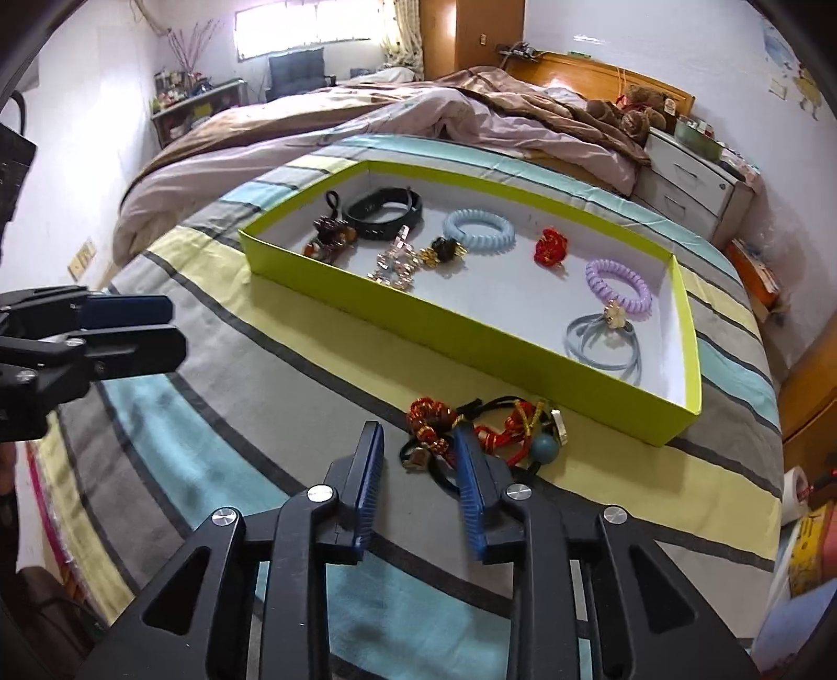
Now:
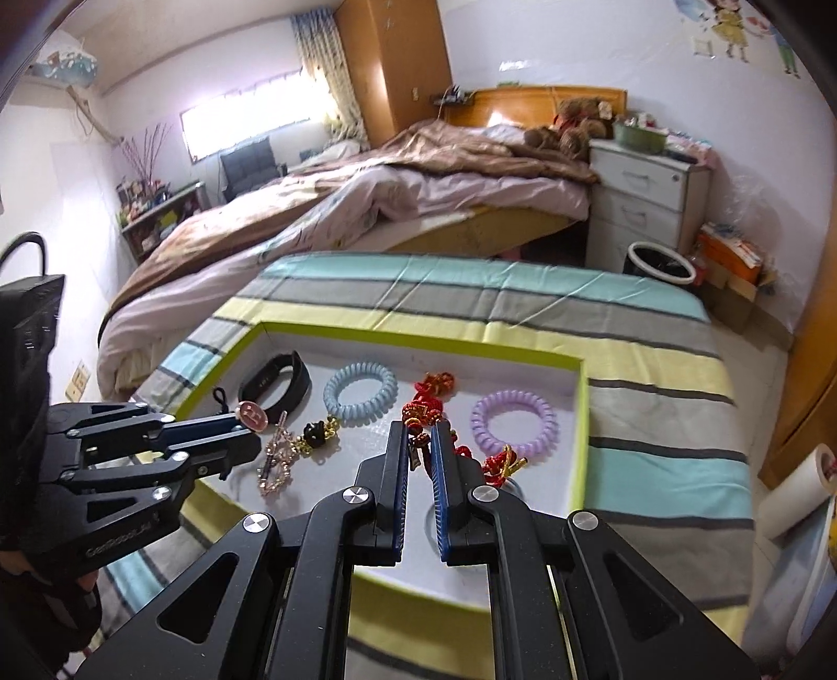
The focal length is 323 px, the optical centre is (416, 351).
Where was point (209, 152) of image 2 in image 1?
[258, 53]
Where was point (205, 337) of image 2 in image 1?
[279, 178]
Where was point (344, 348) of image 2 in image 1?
[460, 196]
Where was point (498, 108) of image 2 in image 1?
[563, 73]
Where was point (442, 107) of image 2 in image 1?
[507, 58]
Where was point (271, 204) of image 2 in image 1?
[322, 105]
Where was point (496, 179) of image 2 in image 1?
[556, 132]
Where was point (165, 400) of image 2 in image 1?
[229, 222]
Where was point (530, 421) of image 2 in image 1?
[630, 289]
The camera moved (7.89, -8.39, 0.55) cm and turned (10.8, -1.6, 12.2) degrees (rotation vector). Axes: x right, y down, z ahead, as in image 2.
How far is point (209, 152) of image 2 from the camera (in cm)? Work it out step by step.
In image 1: (258, 53)
Lens distortion: too large to triangulate
Depth by eye ≈ 192.1 cm
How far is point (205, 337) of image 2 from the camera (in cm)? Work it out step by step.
In image 1: (279, 178)
Lens distortion: too large to triangulate
Depth by eye ≈ 33.5 cm
